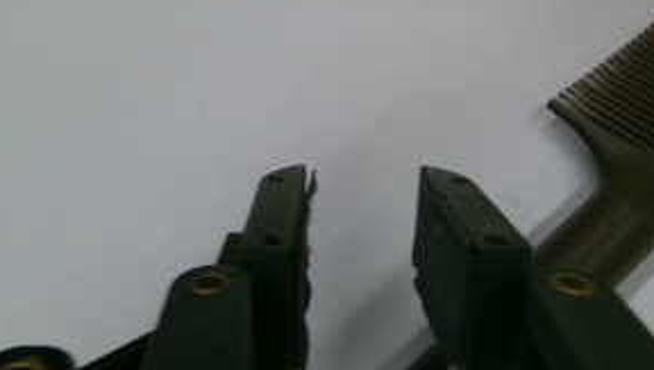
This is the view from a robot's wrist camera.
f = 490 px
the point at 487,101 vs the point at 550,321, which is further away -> The point at 487,101
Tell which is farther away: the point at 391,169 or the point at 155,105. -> The point at 155,105
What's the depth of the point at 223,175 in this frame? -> 15.2 cm
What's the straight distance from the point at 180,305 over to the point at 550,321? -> 4.9 cm
